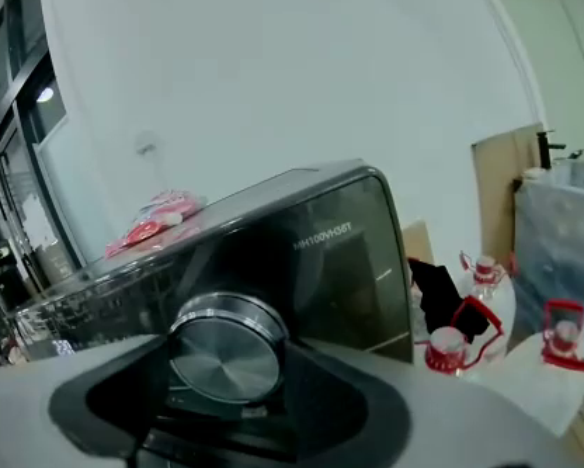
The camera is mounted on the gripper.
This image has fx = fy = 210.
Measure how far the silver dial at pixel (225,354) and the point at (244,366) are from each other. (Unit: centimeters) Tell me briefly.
Around 1.1 cm, point to point.
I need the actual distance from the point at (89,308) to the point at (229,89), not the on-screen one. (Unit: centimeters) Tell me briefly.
88.4 cm or so.
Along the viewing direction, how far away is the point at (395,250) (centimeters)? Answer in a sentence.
The point at (395,250) sits about 11.5 cm away.
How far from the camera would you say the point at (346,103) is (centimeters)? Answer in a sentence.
It's 75.2 cm away.
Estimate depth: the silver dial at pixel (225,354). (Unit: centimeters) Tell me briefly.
Depth: 8.6 cm.
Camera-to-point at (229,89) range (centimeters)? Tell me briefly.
Estimated at 71.2 cm.
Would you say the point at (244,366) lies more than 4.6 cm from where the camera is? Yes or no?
yes
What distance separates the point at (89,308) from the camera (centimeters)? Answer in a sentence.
Its depth is about 8.5 cm.
